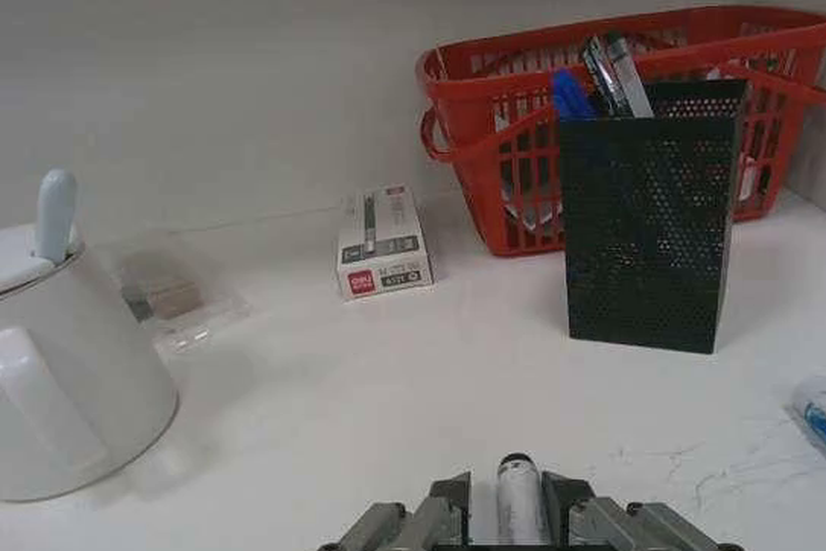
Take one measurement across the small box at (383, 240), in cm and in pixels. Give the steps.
True size ≈ 5.8 cm
Edges: (336, 249), (423, 233)
Size in pixels = √((423 - 336)² + (249 - 233)²) = 88 px
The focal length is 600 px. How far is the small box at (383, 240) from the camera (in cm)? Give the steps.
Distance = focal length · true size / size in pixels = 600 · 5.8 / 88 = 39.5 cm
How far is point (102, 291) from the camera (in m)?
0.259
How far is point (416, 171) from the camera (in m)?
0.518
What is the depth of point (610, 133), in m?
0.241
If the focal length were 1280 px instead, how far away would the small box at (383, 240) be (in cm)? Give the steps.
Distance = focal length · true size / size in pixels = 1280 · 5.8 / 88 = 84.4 cm
